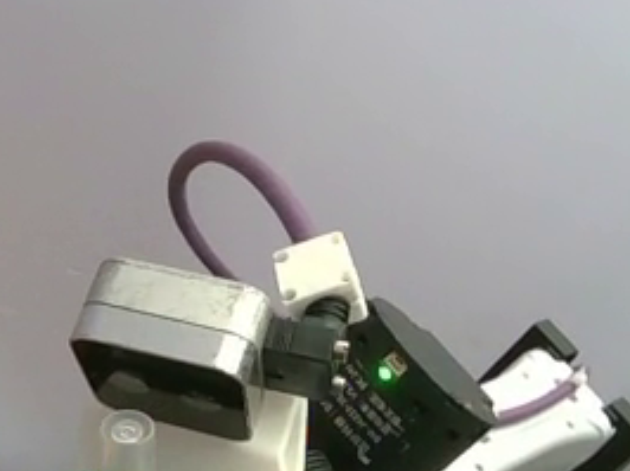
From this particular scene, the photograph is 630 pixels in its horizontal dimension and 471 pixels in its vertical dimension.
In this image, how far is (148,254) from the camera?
762 mm

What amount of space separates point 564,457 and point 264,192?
1.065 feet

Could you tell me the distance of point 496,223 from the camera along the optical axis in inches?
30.52

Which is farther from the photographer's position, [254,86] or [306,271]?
[254,86]

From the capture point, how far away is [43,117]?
0.738 meters

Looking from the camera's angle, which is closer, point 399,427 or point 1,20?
point 399,427

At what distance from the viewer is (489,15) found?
2.452ft

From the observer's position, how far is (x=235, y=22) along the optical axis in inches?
29.00

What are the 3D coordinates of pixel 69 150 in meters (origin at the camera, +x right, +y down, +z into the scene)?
(-0.199, -0.070, 0.744)

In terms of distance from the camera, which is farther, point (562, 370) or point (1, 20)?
point (1, 20)

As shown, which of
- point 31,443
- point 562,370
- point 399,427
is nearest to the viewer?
point 399,427

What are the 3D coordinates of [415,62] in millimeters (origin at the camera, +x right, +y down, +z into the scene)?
(74, -130, 750)

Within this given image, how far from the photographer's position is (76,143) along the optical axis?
2.440ft

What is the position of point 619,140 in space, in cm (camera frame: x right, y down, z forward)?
(23.1, -7.0, 76.9)

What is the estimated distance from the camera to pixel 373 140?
75.8 centimetres

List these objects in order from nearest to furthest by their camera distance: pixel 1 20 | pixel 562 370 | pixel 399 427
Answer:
pixel 399 427
pixel 562 370
pixel 1 20

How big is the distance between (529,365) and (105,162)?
38.3cm

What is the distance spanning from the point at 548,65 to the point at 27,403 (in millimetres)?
505

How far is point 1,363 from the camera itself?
0.768 m

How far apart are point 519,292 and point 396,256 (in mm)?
105

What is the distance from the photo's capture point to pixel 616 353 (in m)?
0.800

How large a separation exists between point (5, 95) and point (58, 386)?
24.8cm
